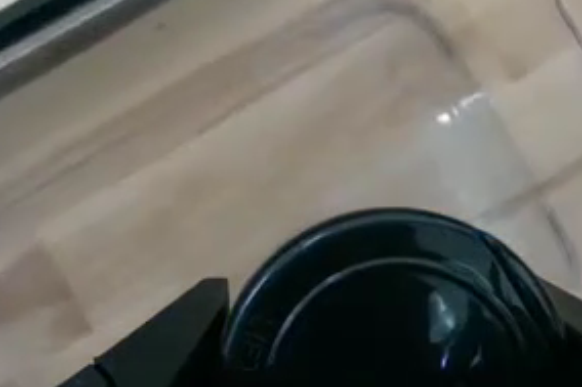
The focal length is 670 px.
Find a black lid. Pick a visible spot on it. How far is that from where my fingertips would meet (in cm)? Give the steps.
Where the fingertips would meet: at (377, 304), depth: about 11.0 cm
Black lid: at (394, 338), depth: about 7.9 cm
Ahead = object depth - fingertip depth = 7.9 - 11.0 = -3.1 cm
Right of the fingertips: about -0.1 cm
Down from the fingertips: about -0.1 cm
Straight-line distance = sqrt(ahead^2 + right^2 + down^2) = sqrt((-3.1)^2 + (-0.1)^2 + (-0.1)^2) = 3.1 cm
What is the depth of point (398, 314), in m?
0.079
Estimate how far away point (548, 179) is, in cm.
25.1
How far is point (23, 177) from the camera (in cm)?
25.3
